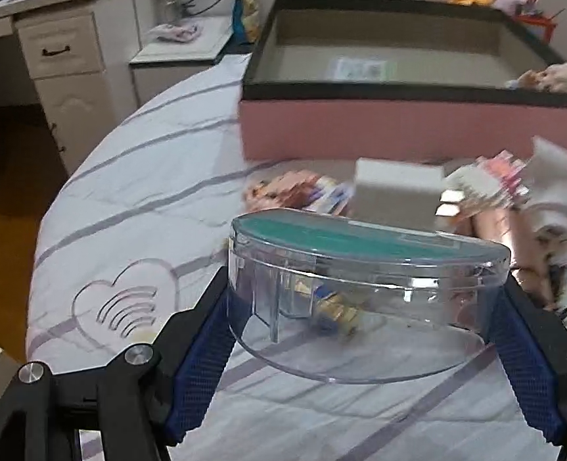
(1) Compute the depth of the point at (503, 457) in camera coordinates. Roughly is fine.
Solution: 129mm
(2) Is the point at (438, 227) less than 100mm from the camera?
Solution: nope
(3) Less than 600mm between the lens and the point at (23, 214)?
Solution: nope
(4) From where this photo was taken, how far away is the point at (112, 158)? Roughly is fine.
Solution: 287mm
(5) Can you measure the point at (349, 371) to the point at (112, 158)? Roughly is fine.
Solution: 266mm
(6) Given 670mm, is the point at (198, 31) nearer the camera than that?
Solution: nope
